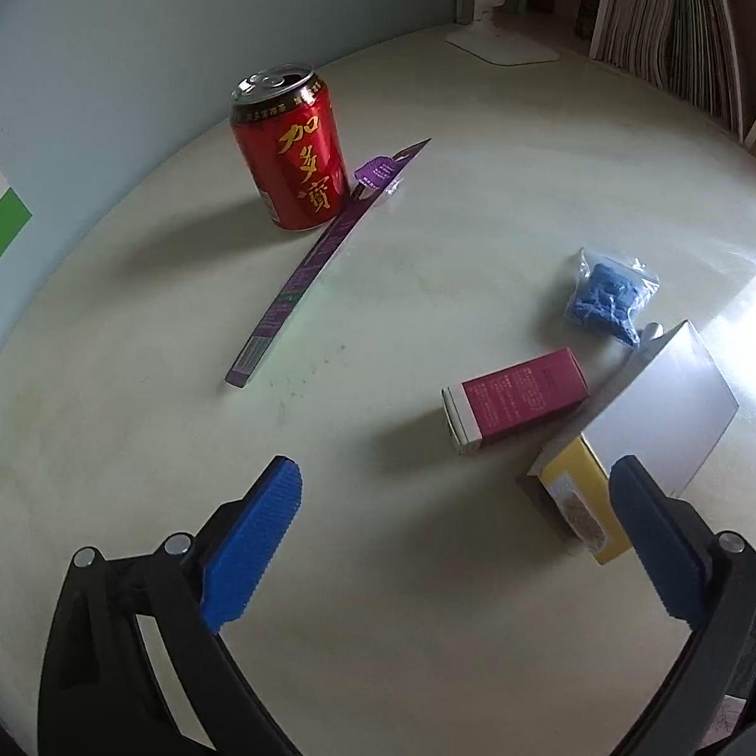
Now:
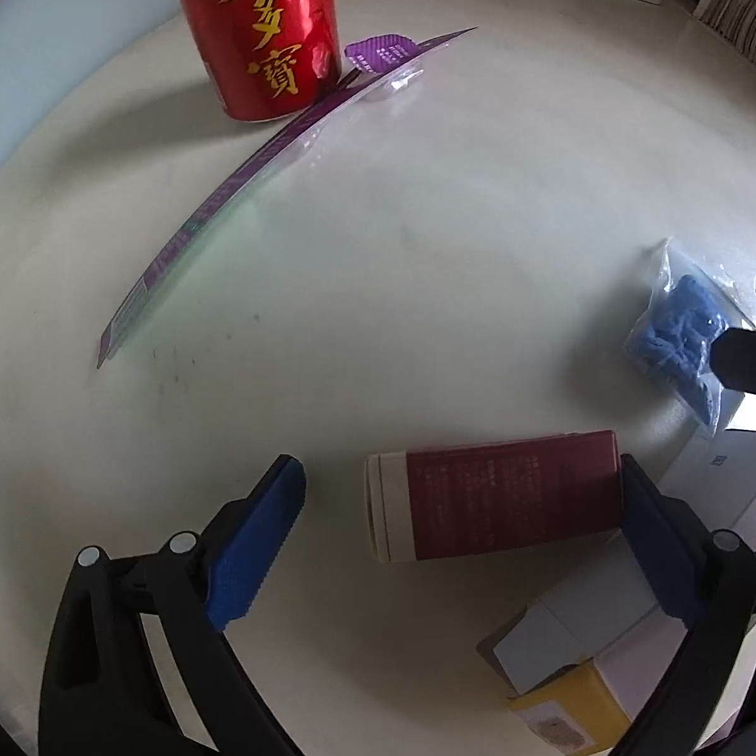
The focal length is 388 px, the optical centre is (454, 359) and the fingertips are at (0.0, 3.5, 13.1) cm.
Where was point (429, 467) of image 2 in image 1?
[475, 386]
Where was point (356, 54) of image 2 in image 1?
[362, 177]
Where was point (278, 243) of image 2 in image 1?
[343, 301]
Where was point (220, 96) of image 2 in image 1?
[275, 215]
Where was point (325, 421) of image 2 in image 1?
[399, 396]
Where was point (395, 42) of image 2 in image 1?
[382, 162]
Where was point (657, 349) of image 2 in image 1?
[583, 309]
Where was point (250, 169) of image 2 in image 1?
[317, 260]
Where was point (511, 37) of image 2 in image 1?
[455, 133]
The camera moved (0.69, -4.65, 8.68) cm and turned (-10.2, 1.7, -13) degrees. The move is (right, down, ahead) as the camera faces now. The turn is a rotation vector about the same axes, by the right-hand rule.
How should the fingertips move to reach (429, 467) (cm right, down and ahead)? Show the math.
Match in image 1: (475, 386)
Lens distortion: small
With the camera's turn undone = (475, 386) rotated by (10.2, -1.7, 13) degrees = (465, 320)
Parallax in y = 320 - 467 = -147 px
Pixels from centre = 320 - 359 = -39 px
Depth = (focal length · move down - pixels from centre · move ahead) / parallax = (388 · (-4.65) - (-39) · 8.68) / (-147) = (-1804.2 - (-338.52)) / (-147) = -1465.68 / (-147) = 10.0 cm
Right of the camera = (x - centre x) · depth / focal length = (429 - 454) · 10.0 / 388 = -0.6 cm
Down from the camera = (y - centre y) · depth / focal length = (467 - 359) · 10.0 / 388 = 2.8 cm
Offset = (right, down, depth) - fingertips = (-0.6, 2.8, 10.0) - (0.0, 3.5, 13.1) = (-0.6, -0.7, -3.1) cm
Between the fingers? maybe
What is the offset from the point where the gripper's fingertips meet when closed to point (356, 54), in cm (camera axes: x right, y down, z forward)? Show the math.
Match in image 1: (362, 177)
Lens distortion: too large to triangulate
Estimated depth ≈ 12.5 cm
Right of the camera ≈ -4.2 cm
Down from the camera ≈ -13.1 cm
Offset = (right, down, depth) - fingertips = (-4.2, -13.1, 12.5) - (0.0, 3.5, 13.1) = (-4.2, -16.6, -0.6) cm
Between the fingers? no
